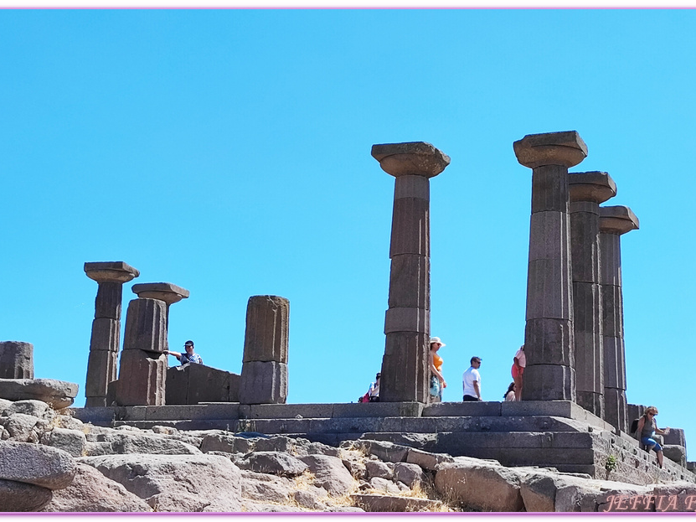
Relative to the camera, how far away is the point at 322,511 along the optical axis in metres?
12.9

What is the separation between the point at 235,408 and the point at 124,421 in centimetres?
223

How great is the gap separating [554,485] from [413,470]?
8.78ft

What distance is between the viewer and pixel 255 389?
22.3 metres

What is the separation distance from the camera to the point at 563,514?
463 inches

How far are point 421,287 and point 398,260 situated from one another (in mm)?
700

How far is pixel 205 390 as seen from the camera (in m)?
25.5

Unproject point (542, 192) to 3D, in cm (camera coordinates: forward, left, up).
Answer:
(2188, -364, 129)

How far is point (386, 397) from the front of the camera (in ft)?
71.1

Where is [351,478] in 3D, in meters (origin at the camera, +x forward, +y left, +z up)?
(14.88, -0.04, -2.77)

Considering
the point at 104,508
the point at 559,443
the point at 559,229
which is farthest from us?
the point at 559,229

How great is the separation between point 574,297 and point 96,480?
15115mm

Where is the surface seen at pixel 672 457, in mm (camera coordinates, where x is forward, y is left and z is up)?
(26669, -7403, -4495)

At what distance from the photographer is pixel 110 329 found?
99.8 ft

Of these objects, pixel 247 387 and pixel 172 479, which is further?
pixel 247 387

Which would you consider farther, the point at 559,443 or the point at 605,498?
the point at 559,443

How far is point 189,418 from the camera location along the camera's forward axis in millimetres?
21817

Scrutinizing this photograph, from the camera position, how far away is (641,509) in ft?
39.0

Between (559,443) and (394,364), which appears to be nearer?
(559,443)

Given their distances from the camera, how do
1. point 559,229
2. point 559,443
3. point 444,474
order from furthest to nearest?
1. point 559,229
2. point 559,443
3. point 444,474

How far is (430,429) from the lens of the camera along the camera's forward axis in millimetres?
19397

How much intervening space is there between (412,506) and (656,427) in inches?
449

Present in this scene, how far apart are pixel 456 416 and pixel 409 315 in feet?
9.97
